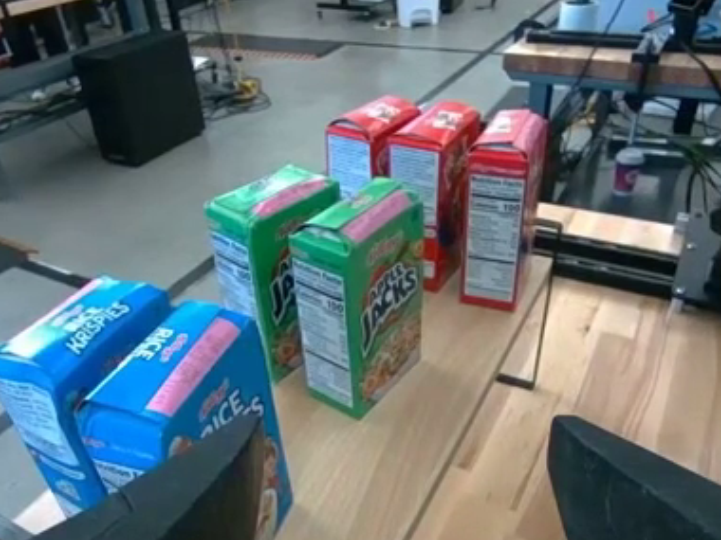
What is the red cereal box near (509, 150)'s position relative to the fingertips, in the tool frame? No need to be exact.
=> right 8 cm, up 3 cm, forward 31 cm
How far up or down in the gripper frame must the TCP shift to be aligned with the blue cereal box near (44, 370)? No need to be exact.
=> down 4 cm
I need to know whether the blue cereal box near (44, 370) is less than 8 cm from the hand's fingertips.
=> no
